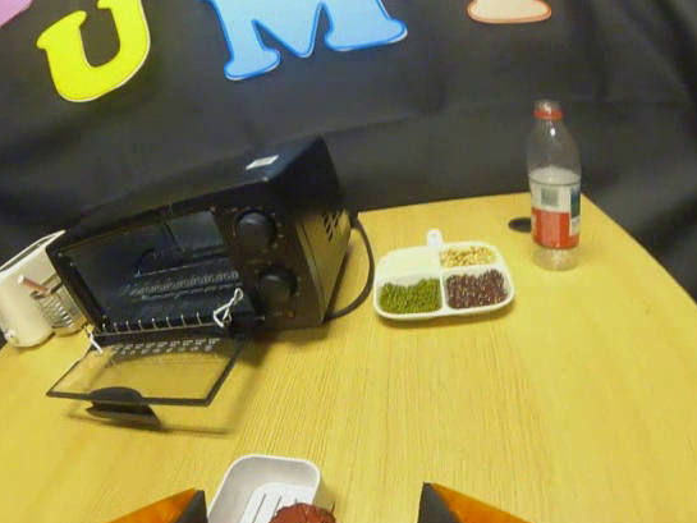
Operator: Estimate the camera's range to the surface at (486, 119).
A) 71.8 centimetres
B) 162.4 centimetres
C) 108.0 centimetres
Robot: A
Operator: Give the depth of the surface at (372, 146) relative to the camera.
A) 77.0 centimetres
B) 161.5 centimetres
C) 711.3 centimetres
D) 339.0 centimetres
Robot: A
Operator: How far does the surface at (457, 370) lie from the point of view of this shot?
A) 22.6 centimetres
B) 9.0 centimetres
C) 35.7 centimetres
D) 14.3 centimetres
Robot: C
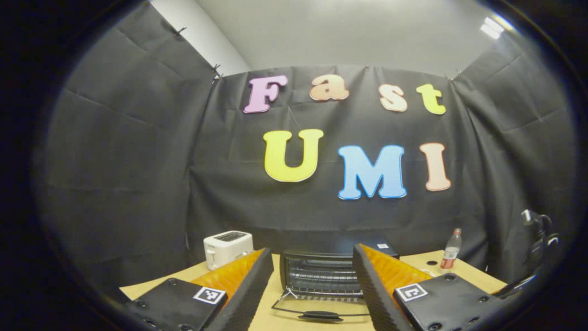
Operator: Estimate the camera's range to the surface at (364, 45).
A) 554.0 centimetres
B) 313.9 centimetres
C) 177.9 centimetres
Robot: C
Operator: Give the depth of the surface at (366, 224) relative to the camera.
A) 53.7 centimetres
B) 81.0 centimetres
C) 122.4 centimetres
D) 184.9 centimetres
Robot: B
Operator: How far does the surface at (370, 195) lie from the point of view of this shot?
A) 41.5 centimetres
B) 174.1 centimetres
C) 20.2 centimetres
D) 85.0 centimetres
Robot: D
